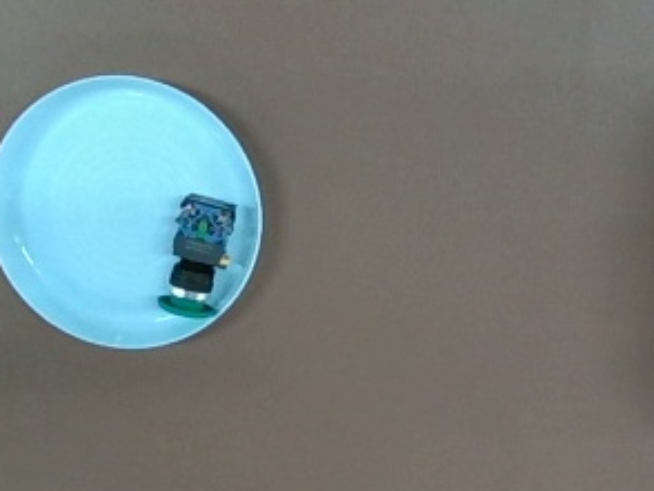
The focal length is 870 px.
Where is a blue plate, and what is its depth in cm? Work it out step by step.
Location: (96, 165)
Endpoints: (124, 76), (124, 347)
Size in pixels = 347 - 76 = 271 px
True size ≈ 18.3 cm
Depth = focal length · true size / size in pixels = 870 · 18.3 / 271 = 58.7 cm
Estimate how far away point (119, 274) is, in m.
0.595
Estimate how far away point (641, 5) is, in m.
0.549
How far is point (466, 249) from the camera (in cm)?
58.8
